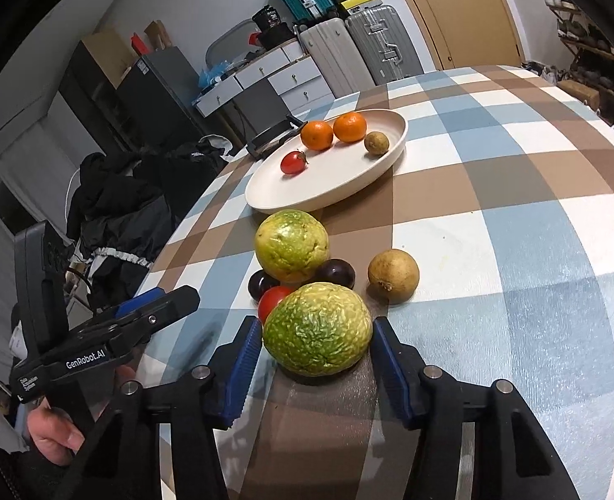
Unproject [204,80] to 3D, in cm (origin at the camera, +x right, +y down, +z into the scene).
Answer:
(-95.9, -157.6, 183.5)

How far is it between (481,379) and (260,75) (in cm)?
213.9

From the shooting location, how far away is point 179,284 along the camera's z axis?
29.4 centimetres

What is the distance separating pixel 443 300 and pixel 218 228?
0.995ft

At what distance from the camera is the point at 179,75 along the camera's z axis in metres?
1.759

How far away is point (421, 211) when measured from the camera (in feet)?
0.595

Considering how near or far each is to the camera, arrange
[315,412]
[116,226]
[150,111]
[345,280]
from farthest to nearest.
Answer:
[150,111]
[116,226]
[345,280]
[315,412]

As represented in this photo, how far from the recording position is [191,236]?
0.381m

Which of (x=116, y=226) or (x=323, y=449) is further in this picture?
(x=116, y=226)

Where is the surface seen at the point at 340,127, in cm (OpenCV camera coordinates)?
(4.2, -15.8, 30.1)

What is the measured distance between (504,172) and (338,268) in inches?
6.54

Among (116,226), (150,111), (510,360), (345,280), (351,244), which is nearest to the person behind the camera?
(510,360)

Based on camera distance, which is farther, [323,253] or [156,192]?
[156,192]

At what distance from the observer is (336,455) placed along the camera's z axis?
0.097 metres

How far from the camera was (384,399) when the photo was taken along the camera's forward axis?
0.108 m

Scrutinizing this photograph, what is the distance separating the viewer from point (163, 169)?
83.6 cm

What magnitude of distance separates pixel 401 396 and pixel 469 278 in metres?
0.094

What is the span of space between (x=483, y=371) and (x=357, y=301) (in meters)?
0.075

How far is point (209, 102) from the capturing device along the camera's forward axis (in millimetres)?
1810

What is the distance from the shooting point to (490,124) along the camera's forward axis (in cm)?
20.9

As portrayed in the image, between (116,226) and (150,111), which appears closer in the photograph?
(116,226)

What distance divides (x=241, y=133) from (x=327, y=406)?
2.613 m

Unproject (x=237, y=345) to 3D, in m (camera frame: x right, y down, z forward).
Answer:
(-0.027, 0.037, 0.092)
